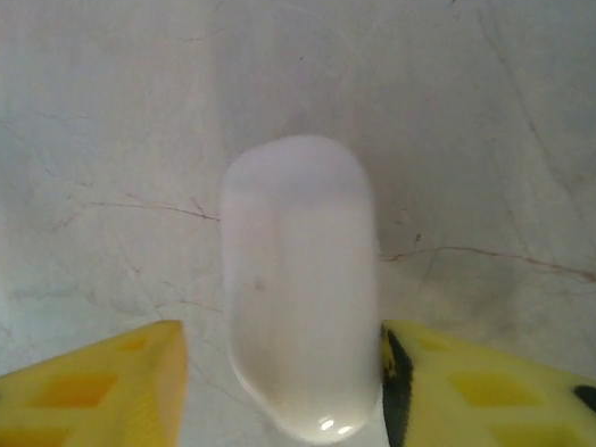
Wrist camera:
Does the hand's line of travel pass the closed white charging case at 303,282 at a distance of 4 cm or less?
Answer: yes
